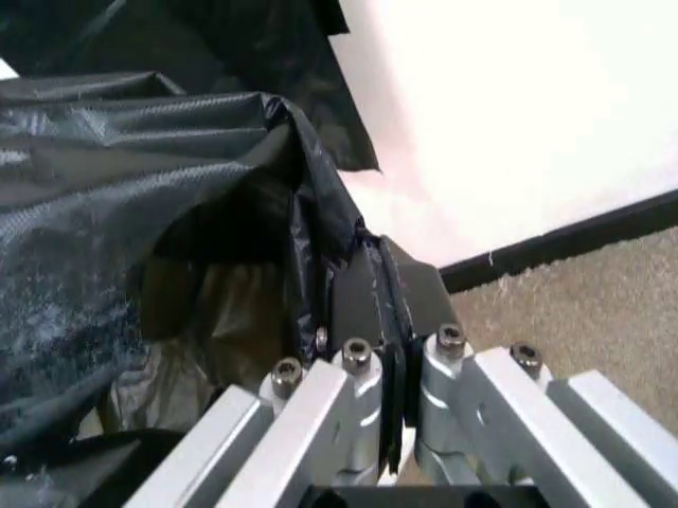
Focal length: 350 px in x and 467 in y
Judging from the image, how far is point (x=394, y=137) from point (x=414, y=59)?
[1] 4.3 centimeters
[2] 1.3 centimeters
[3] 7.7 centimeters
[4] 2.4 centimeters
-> 3
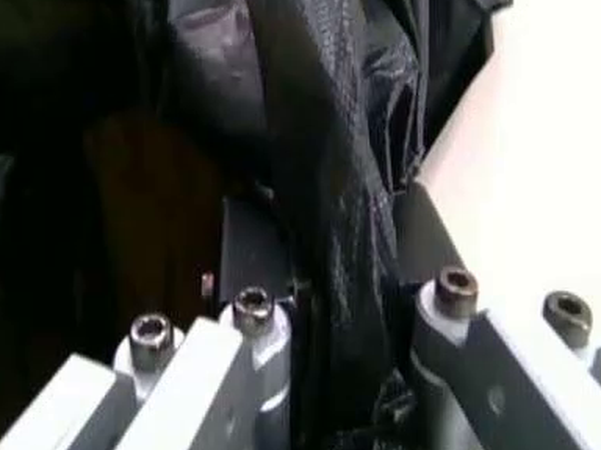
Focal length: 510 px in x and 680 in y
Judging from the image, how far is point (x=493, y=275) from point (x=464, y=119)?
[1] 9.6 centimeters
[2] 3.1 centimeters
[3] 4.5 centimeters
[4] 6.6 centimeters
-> 1
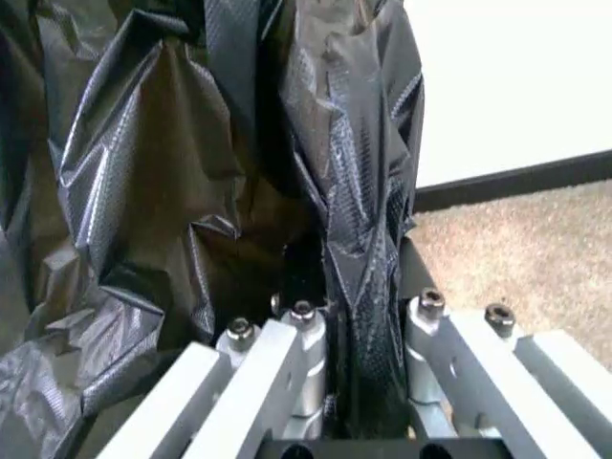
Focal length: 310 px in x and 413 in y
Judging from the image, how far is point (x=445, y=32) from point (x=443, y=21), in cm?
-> 1.2 centimeters
